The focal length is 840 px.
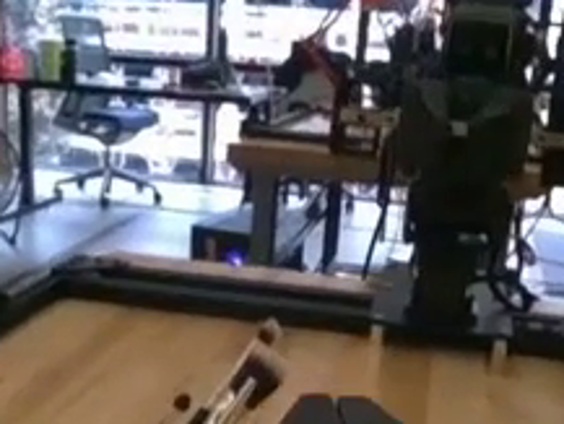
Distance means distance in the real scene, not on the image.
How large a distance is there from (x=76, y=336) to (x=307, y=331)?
0.671 feet

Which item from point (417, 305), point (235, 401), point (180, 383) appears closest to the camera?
point (235, 401)

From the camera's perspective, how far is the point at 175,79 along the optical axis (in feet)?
13.634

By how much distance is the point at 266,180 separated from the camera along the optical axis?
1.998 meters

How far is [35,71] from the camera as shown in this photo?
162.56 inches

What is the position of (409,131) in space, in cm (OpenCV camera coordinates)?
(8.5, -5.3, 57.7)

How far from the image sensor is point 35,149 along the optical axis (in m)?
4.325

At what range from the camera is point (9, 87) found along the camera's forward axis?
418.8cm

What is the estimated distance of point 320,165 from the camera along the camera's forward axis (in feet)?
6.335

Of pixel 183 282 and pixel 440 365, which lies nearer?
pixel 440 365

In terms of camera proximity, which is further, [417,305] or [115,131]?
[115,131]

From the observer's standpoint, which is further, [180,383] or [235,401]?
[180,383]

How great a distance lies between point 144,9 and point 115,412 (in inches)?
156.44

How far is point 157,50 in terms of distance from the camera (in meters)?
4.306

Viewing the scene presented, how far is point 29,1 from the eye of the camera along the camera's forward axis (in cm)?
447.8

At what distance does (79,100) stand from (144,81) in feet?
1.133

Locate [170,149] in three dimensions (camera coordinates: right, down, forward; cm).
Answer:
(-56.5, -30.4, 427.5)

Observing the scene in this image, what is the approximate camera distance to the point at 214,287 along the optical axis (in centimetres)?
83.4

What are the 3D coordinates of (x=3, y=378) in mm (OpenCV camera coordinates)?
(-208, 125, 616)

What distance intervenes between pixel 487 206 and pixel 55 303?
0.406 m

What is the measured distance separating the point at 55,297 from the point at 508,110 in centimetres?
45.7

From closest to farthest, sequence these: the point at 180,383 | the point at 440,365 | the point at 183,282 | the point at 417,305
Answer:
the point at 180,383
the point at 440,365
the point at 417,305
the point at 183,282

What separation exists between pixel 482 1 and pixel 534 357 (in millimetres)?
313
